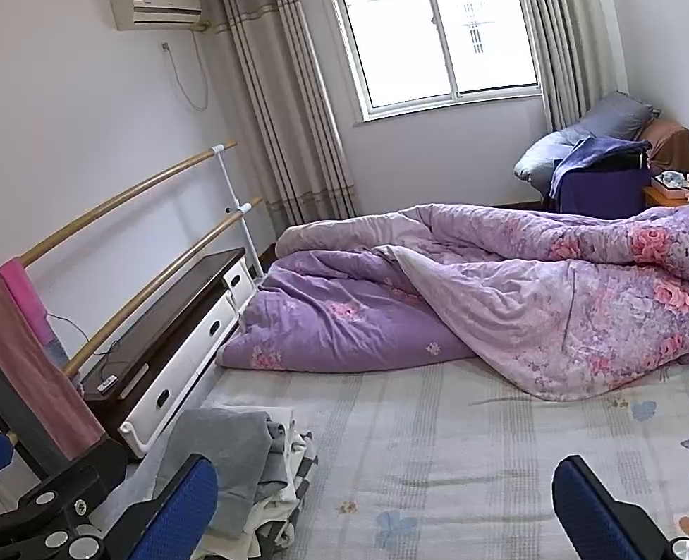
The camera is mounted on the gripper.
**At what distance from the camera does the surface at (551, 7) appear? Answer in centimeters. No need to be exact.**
Estimated at 239 centimeters.

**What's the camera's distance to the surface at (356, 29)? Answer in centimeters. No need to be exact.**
Around 312 centimeters.

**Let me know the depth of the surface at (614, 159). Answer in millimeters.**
I'd estimate 1961 millimeters.

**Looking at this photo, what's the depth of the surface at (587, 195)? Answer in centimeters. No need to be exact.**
The depth is 202 centimeters.

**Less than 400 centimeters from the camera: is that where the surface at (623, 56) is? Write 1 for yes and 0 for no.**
1

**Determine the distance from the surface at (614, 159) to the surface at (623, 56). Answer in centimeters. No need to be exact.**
The distance is about 130 centimeters.

